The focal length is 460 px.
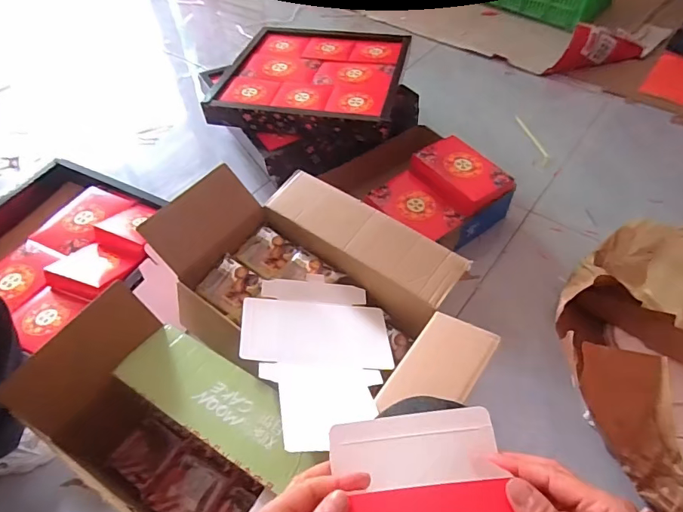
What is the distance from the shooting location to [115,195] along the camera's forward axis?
1086 mm

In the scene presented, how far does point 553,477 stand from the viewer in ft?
0.971

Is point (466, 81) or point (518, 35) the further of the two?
point (518, 35)

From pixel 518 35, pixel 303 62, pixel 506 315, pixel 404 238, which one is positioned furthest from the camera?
pixel 518 35

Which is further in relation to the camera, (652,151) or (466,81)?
(466,81)

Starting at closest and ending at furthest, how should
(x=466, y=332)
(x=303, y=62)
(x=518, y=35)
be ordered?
(x=466, y=332) < (x=303, y=62) < (x=518, y=35)

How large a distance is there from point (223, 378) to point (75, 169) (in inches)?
30.61

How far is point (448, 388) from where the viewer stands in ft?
1.943

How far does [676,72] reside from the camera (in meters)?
1.503

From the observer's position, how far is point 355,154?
3.867ft

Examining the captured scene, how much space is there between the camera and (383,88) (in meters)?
1.085

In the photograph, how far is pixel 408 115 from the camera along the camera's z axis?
120.7cm

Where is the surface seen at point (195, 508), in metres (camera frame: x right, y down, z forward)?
(-0.207, 0.359, 0.649)

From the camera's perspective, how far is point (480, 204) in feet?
3.253

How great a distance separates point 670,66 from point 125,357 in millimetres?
1827

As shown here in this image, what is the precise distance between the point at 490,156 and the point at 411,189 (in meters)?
0.372

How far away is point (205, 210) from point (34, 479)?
1.725 ft

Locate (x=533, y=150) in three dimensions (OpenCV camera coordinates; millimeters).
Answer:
(542, -298, 1276)

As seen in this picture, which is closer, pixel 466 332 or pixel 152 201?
pixel 466 332

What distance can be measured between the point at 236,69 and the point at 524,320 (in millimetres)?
935

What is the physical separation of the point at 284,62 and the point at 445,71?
0.624m

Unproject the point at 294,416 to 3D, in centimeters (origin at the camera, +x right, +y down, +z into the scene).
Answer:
(-5.7, 19.8, 56.1)

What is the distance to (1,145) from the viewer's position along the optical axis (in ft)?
4.640
